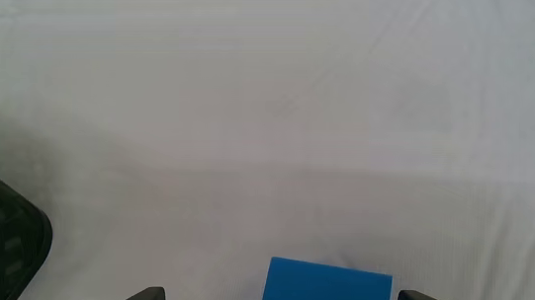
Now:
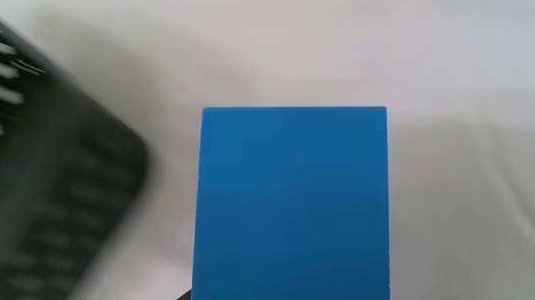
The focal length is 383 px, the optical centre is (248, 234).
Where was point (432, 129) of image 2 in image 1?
[268, 190]
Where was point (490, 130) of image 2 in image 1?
[307, 190]
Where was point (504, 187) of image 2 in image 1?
[320, 233]
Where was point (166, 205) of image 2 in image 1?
[48, 266]
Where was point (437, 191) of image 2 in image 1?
[273, 239]
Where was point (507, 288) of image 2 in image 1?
out of view
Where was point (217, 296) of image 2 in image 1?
moved
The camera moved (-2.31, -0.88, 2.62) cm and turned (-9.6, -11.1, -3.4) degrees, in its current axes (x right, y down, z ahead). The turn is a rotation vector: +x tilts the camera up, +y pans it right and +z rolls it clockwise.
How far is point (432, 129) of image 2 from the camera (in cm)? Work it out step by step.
Match in image 1: (268, 190)
Lens distortion: small
With the camera's turn undone = (268, 190) rotated by (9.6, 11.1, 3.4) degrees = (351, 124)
Shift in x = 351 - 432 = -81 px
Pixels from centre = 351 - 248 = 103 px
Depth = (focal length * move right - pixels from centre * move ahead) / shift = (383 * (-2.31) - 103 * 2.62) / (-81) = (-884.73 - 269.86) / (-81) = -1154.59 / (-81) = 14.3 cm
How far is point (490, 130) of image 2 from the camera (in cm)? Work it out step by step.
Match in image 1: (307, 190)
Lens distortion: small
With the camera's turn undone = (307, 190) rotated by (9.6, 11.1, 3.4) degrees = (395, 125)
Shift in x = 395 - 490 = -95 px
Pixels from centre = 395 - 248 = 147 px
Depth = (focal length * move right - pixels from centre * move ahead) / shift = (383 * (-2.31) - 147 * 2.62) / (-95) = (-884.73 - 385.14) / (-95) = -1269.87 / (-95) = 13.4 cm
